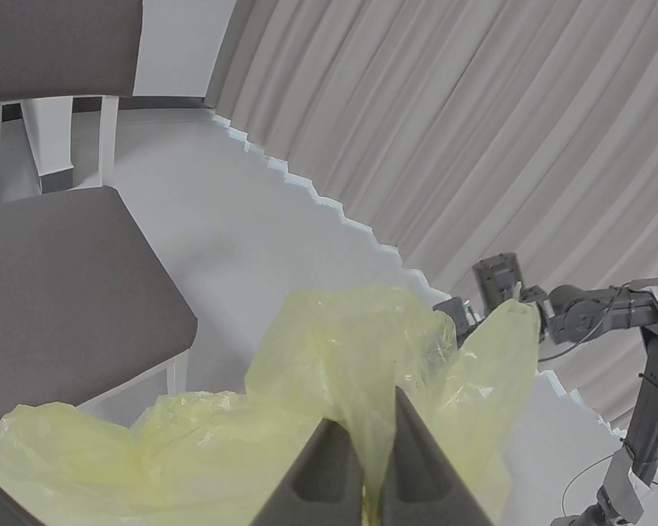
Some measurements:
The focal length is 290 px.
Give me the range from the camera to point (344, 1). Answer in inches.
Approximately 45.9 in.
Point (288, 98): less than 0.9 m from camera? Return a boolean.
False
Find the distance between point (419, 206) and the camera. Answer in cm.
Approximately 142.4 cm.
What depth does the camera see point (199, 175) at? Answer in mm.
Approximately 1383 mm.
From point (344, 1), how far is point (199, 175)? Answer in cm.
Approximately 117.5 cm.
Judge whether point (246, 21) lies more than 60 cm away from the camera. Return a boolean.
True
